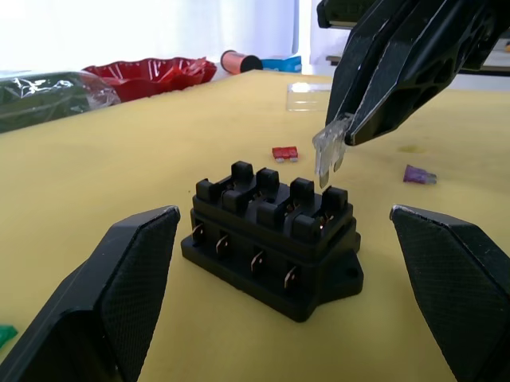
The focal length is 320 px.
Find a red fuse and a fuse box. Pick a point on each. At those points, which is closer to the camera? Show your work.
Red fuse: at (284, 153), depth ~ 23.6 cm
Fuse box: at (272, 246), depth ~ 11.9 cm
Depths: 11.9 < 23.6
Closer: fuse box
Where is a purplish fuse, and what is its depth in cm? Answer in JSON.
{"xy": [419, 174], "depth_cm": 20.4}
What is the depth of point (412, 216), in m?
0.09
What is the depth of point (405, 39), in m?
0.09
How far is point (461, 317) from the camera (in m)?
0.07
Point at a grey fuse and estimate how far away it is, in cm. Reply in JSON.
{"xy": [330, 150], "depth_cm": 9.9}
